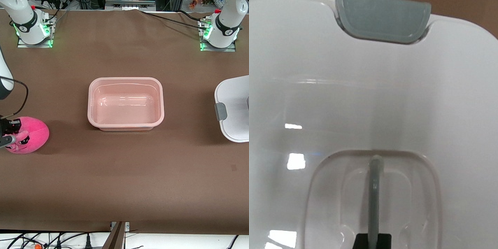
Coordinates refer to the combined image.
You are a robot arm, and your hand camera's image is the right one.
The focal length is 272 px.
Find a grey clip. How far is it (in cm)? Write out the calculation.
Location: (383, 16)
Endpoints: (336, 11), (427, 26)
Size in the image = √((427 − 336)² + (26 − 11)²) = 92 px
Real size ≈ 5.6 cm
Depth = focal length × real size ÷ size in the image = 272 × 5.6 ÷ 92 = 16.6 cm
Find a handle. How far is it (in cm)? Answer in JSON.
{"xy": [373, 186], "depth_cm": 17.1}
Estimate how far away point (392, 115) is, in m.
0.19
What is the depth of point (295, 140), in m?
0.18
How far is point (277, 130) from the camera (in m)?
0.17
